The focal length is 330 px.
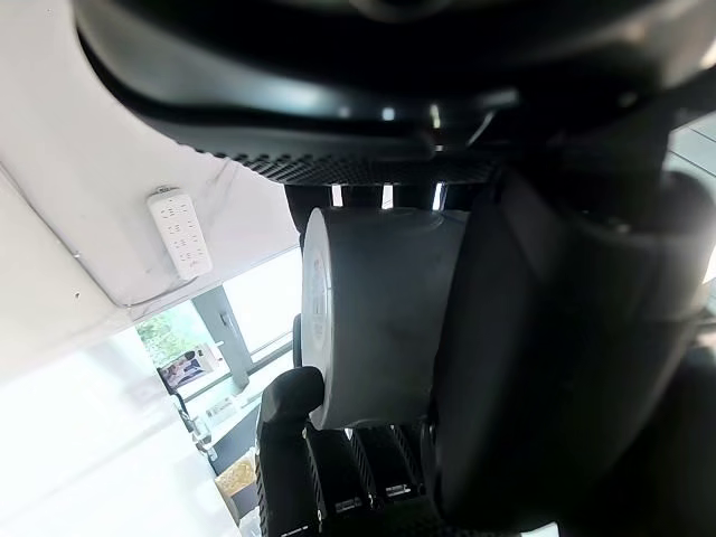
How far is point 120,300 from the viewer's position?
746mm

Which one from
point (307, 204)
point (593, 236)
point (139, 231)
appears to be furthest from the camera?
point (139, 231)

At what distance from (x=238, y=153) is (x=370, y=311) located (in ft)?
0.148

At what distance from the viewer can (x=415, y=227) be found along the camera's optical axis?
0.088 m

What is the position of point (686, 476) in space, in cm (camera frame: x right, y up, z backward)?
(5.0, -3.0, -5.2)

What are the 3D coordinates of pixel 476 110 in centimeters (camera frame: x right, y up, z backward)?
(1.4, 2.4, -4.6)

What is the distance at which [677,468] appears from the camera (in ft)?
0.171

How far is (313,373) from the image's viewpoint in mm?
100

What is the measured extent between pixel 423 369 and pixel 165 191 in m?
0.732

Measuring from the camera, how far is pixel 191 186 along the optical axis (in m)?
0.679

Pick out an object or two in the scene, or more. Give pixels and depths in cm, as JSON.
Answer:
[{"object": "cup", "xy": [369, 326], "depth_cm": 8.4}]

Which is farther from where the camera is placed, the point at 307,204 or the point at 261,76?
the point at 307,204

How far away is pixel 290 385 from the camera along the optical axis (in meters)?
0.100

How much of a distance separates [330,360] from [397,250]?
0.109ft

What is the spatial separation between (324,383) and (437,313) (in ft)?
0.123

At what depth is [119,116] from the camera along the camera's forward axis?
0.528 m

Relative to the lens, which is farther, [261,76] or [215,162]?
[215,162]

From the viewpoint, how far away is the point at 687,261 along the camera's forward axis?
0.135 feet
